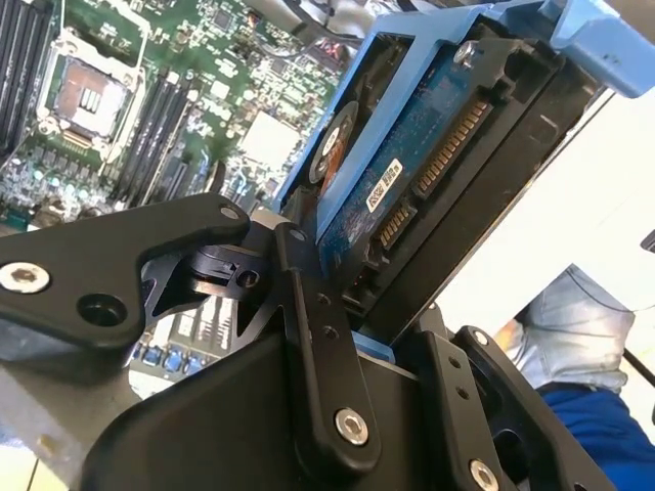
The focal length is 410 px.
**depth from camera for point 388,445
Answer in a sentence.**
The image puts point 388,445 at a depth of 0.075 metres.

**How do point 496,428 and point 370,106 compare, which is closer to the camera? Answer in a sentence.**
Of the two, point 496,428 and point 370,106, the one nearest the camera is point 496,428.

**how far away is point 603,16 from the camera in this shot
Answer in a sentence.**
Point 603,16 is at a depth of 0.078 metres.

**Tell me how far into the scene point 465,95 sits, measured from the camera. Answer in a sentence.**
Seen from the camera, point 465,95 lies at a depth of 0.098 metres.

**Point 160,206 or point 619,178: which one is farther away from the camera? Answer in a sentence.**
Out of point 160,206 and point 619,178, the one further from the camera is point 619,178.

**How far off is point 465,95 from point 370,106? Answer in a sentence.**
In the real scene, point 370,106 and point 465,95 are separated by 0.057 metres, point to point.

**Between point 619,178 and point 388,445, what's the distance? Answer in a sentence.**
Between point 619,178 and point 388,445, the distance is 0.569 metres.

